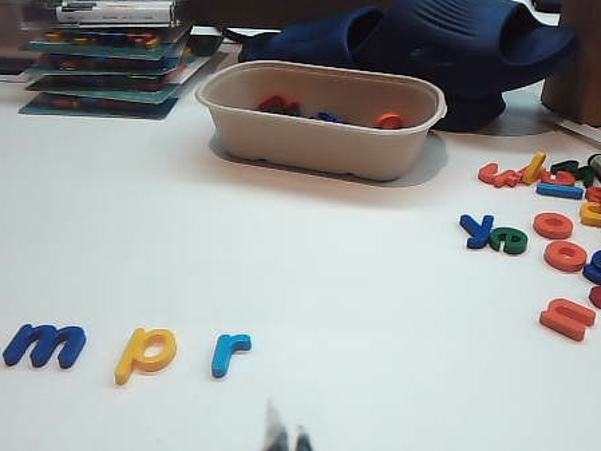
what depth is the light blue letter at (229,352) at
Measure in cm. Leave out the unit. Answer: 30.0
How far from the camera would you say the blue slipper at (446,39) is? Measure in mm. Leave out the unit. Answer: 483
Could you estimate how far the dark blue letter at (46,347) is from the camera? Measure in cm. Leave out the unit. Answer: 30.8
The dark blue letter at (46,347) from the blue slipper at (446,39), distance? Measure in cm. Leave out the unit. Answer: 36.4
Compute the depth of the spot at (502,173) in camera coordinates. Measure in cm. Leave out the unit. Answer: 45.0
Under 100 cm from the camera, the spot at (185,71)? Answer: yes
